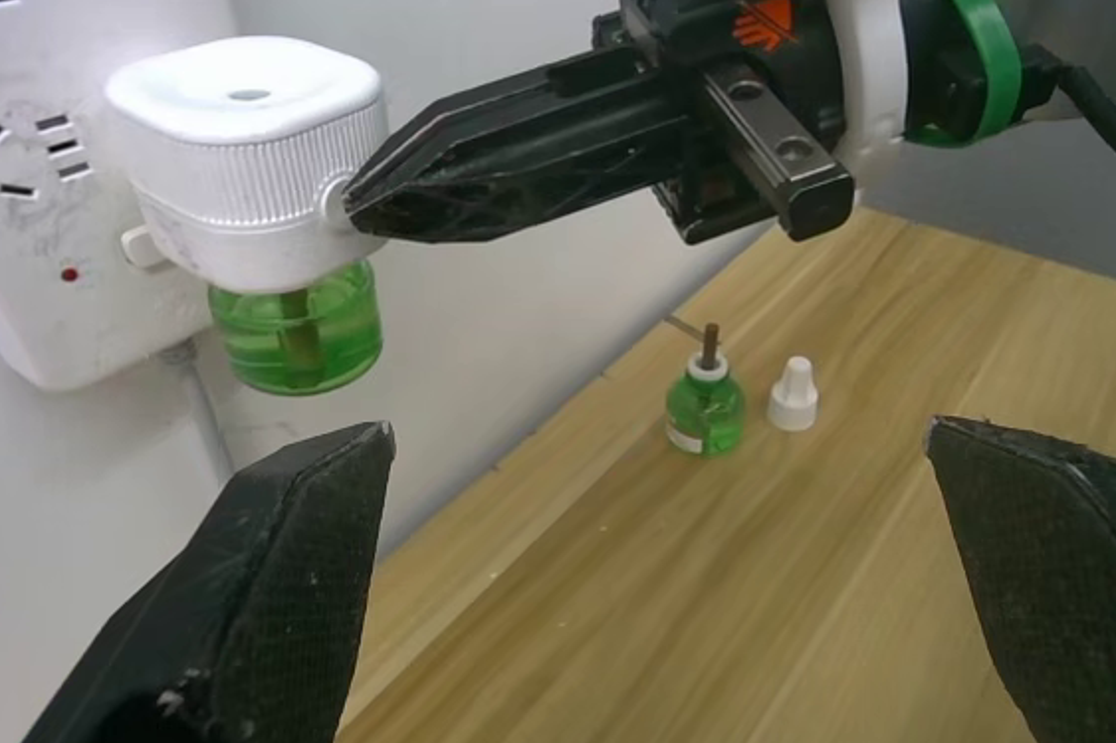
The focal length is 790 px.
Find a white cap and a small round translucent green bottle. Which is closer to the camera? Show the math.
White cap: pixel (791, 405), depth ≈ 42.8 cm
Small round translucent green bottle: pixel (304, 341), depth ≈ 19.9 cm
Compare the depths: 19.9 < 42.8
Closer: small round translucent green bottle
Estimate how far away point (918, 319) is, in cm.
50.1
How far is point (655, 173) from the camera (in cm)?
16.9
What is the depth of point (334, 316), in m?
0.199
